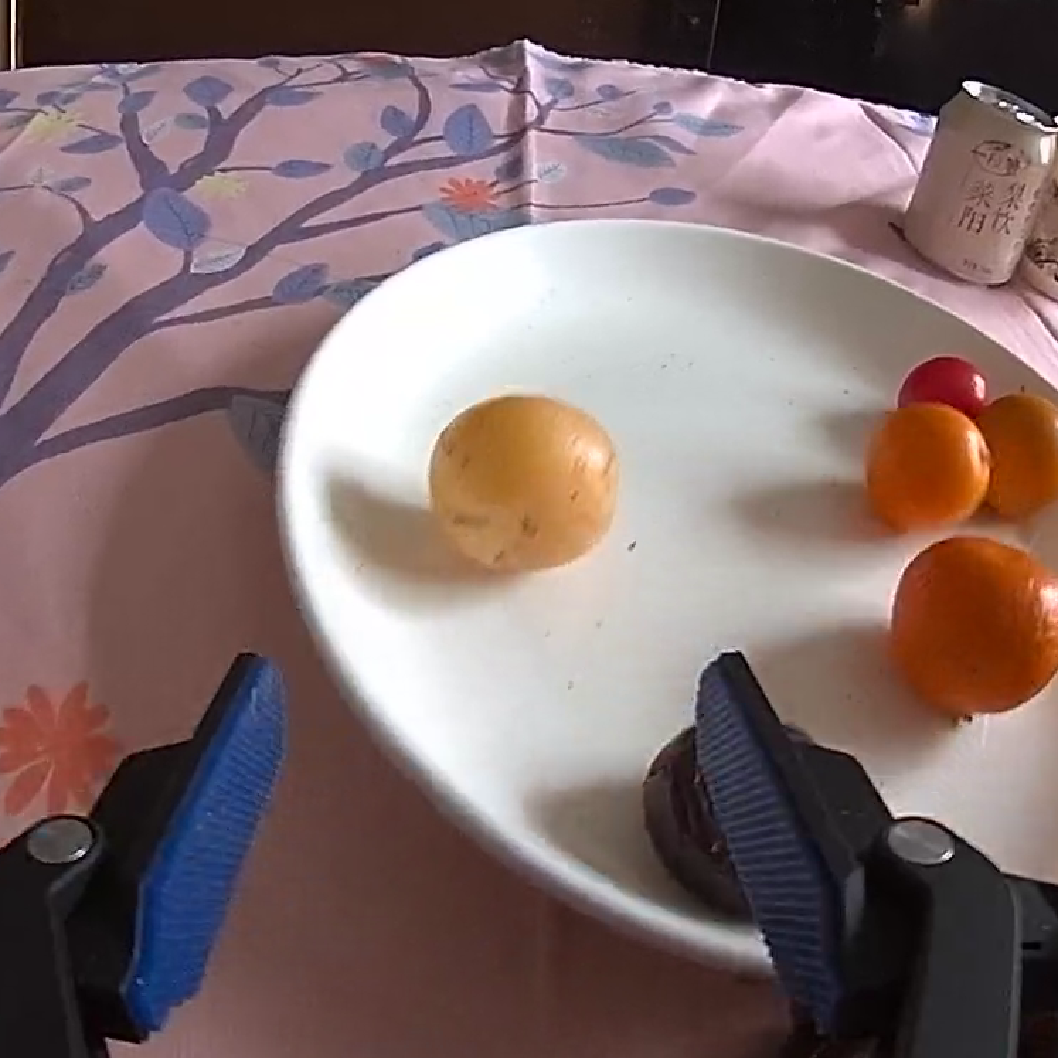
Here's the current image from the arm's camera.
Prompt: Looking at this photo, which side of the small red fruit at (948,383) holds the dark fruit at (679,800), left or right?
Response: left

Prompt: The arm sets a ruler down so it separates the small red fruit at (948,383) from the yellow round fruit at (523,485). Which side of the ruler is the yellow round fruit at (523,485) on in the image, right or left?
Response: left

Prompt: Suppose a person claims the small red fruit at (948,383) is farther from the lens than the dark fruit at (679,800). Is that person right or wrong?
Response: right

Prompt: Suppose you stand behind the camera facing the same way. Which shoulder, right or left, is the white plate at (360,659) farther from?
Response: right

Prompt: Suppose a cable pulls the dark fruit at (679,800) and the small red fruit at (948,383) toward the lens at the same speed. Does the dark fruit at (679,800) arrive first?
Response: yes

